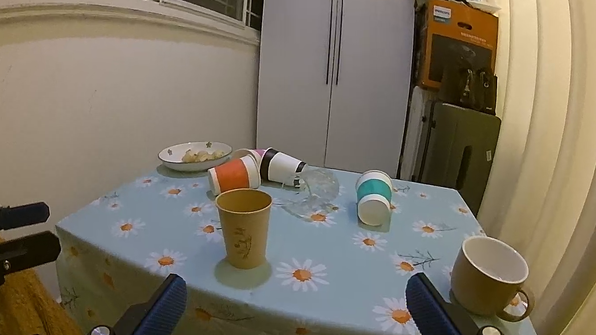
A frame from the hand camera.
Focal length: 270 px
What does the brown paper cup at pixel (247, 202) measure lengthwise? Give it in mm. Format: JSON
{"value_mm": 105}

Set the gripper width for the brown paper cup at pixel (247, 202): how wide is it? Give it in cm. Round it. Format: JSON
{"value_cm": 5}

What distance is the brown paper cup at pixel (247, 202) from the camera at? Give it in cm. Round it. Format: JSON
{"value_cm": 36}

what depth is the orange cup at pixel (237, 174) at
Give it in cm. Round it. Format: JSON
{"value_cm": 52}

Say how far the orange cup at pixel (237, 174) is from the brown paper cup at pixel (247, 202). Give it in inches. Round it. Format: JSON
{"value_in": 7}

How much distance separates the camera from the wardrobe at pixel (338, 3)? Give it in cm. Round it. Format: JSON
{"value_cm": 140}

